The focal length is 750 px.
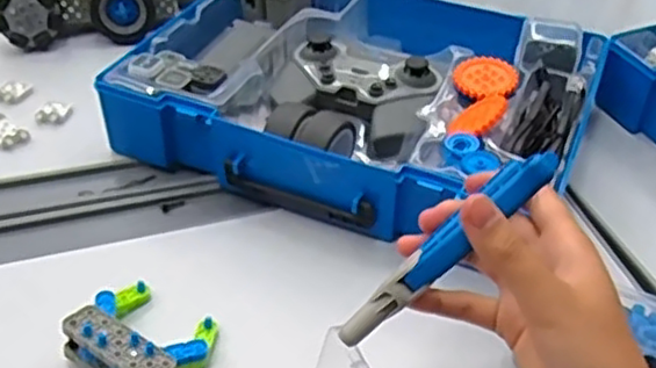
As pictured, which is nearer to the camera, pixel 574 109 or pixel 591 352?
pixel 591 352

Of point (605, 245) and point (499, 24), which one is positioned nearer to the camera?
point (605, 245)

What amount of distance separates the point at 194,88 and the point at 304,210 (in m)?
0.129

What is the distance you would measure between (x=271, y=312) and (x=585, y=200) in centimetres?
27.0

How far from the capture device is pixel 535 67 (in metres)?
0.595

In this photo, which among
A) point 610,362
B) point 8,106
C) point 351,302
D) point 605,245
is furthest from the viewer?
point 8,106

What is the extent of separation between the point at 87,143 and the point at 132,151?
5.0cm

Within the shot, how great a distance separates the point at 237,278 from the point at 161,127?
0.141m

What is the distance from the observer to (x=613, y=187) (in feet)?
1.963

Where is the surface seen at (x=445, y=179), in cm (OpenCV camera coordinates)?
(8.0, -0.3, 50.7)

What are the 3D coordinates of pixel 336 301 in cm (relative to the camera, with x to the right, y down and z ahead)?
(0.6, 7.8, 50.1)

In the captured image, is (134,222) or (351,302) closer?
(351,302)

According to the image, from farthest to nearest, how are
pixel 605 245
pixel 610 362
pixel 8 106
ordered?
pixel 8 106 → pixel 605 245 → pixel 610 362

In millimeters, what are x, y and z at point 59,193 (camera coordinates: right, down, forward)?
(-208, 7, 595)

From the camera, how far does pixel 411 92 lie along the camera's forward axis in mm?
613

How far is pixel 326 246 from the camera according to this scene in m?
0.552

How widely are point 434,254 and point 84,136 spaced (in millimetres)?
393

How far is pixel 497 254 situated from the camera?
0.334 metres

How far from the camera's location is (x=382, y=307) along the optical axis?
36.8 centimetres

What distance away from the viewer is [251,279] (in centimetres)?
52.3

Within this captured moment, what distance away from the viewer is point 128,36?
29.76 inches

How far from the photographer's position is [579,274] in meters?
0.348

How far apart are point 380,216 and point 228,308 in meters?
0.124
